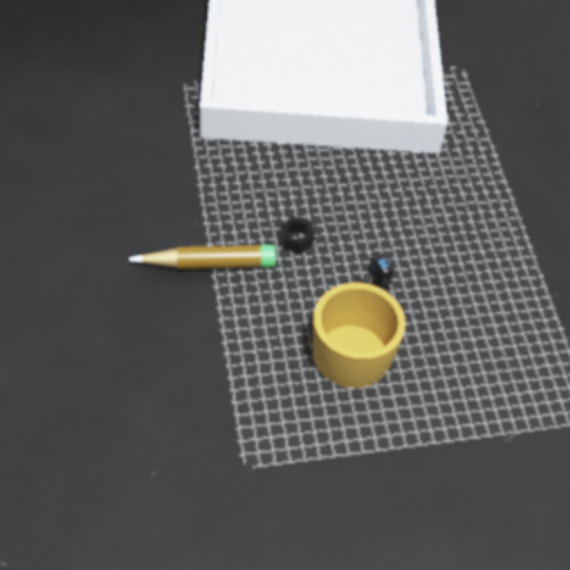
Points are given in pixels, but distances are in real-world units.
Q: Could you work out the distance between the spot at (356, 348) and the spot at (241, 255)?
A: 12 centimeters
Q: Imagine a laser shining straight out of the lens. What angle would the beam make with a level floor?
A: 53 degrees
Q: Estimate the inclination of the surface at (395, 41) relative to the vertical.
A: 90 degrees
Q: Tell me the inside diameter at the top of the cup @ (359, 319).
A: 6 centimeters
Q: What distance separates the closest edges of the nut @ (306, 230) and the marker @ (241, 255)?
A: 1 centimeter
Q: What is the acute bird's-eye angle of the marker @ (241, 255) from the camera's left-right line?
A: 5 degrees
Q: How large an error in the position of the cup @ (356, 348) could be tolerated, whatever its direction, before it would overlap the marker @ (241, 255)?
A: 7 centimeters
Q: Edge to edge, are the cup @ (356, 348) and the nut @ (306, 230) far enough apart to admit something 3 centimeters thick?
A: yes
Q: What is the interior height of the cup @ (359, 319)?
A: 4 centimeters
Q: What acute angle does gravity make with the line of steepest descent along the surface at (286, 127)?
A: 0 degrees
